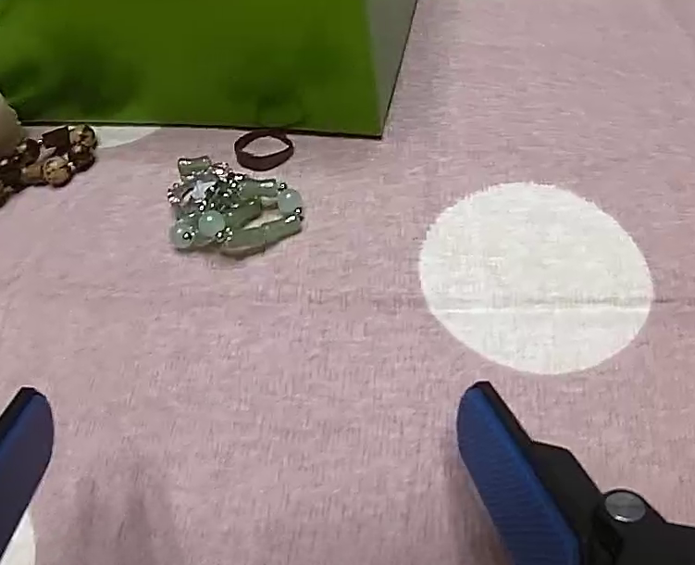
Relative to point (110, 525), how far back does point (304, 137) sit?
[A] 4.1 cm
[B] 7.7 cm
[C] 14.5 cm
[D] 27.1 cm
[B]

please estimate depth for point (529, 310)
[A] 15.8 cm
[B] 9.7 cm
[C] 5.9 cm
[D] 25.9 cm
[A]

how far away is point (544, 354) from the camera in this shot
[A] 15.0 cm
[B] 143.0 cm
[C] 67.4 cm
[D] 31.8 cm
[A]

